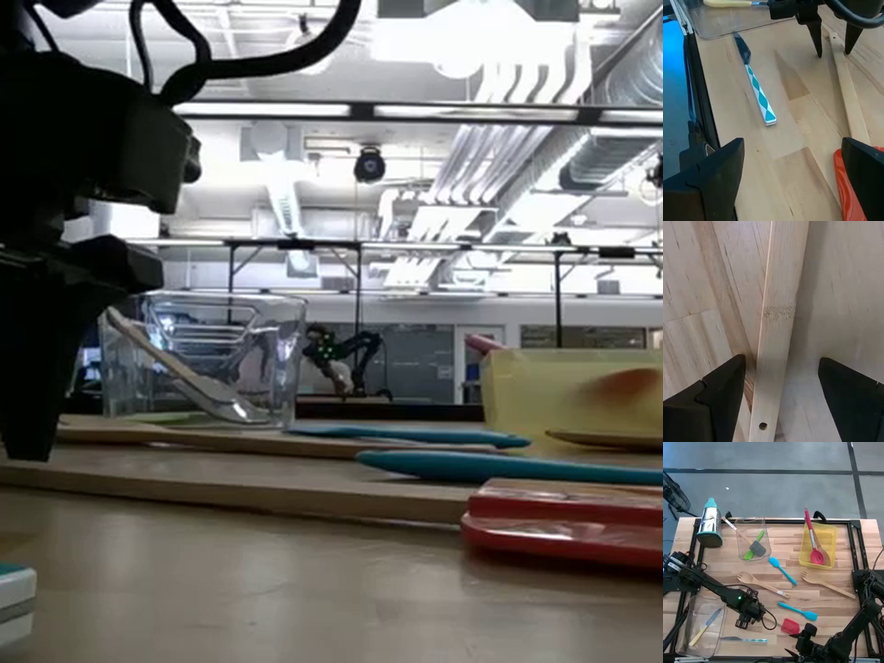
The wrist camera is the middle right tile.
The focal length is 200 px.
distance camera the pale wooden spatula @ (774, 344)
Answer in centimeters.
10.0
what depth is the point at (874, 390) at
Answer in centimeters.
6.9
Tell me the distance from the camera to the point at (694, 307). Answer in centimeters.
10.2
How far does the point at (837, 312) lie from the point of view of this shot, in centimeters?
10.2
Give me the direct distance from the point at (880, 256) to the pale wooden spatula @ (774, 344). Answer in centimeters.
6.5
